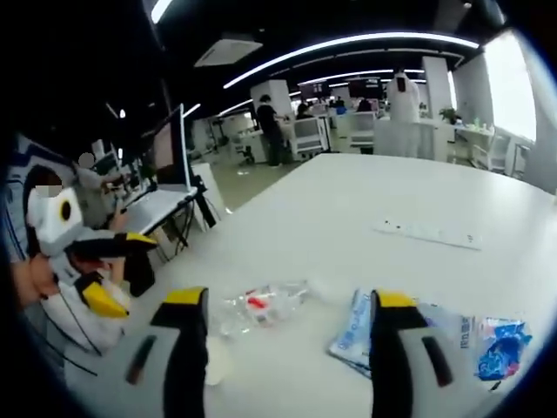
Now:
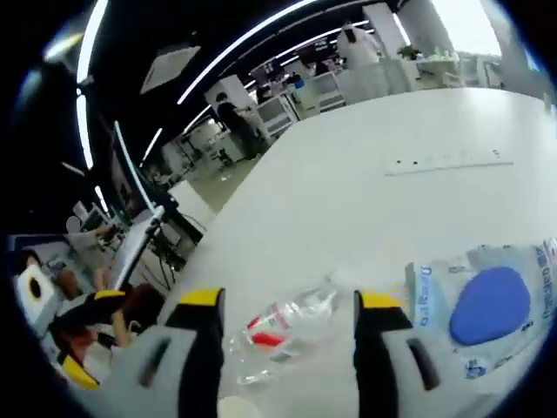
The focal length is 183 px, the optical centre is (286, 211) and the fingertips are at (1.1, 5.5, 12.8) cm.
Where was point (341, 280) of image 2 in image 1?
[312, 284]
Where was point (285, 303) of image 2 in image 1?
[273, 287]
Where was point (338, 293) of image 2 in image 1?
[307, 292]
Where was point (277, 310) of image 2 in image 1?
[269, 289]
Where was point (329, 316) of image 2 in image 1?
[297, 304]
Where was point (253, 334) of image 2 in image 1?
[249, 298]
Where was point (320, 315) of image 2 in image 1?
[292, 302]
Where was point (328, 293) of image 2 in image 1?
[299, 290]
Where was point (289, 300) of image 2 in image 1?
[275, 287]
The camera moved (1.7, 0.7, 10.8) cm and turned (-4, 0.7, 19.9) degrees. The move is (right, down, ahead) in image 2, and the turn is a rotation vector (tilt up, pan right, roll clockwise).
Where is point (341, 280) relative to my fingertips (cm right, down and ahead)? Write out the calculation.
Match in image 1: (312, 284)
Lens distortion: small
With the camera's turn undone = (312, 284) rotated by (4, -0.7, -19.9) degrees = (330, 257)
Disparity in y = 257 − 280 = -23 px
Pixels from centre = 257 − 211 = 46 px
Depth = (focal length × move down − pixels from centre × move ahead) ÷ disparity = (183 × 0.7 − 46 × 10.8) ÷ (-23) = (128.1 − 496.8) ÷ (-23) = -368.7 ÷ (-23) = 16.0 cm
Right of the camera ≈ 5.2 cm
Down from the camera ≈ 6.6 cm
From the fingertips = (right, down, depth) − fingertips = (5.2, 6.6, 16.0) − (1.1, 5.5, 12.8) = (4.1, 1.1, 3.2) cm
Is that point where the fingertips would close? no
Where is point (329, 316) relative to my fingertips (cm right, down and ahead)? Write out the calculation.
Match in image 1: (297, 304)
Lens distortion: too large to triangulate
Estimated depth ≈ 14.9 cm
Right of the camera ≈ 4.0 cm
Down from the camera ≈ 9.9 cm
From the fingertips = (right, down, depth) − fingertips = (4.0, 9.9, 14.9) − (1.1, 5.5, 12.8) = (2.9, 4.4, 2.1) cm
Is that point where the fingertips would close? no
